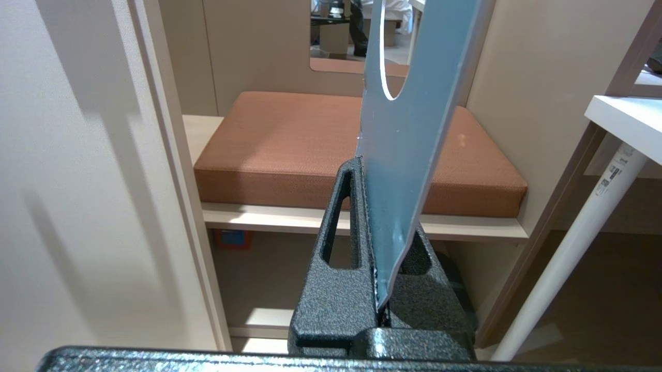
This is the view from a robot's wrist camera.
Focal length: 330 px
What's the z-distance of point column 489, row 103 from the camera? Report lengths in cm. Roughly 84.2 cm.
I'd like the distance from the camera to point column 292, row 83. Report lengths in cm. 96.0 cm.
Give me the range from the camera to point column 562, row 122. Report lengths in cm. Approximately 56.3 cm.
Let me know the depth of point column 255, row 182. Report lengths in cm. Point column 255, row 182 sits about 64.6 cm away.
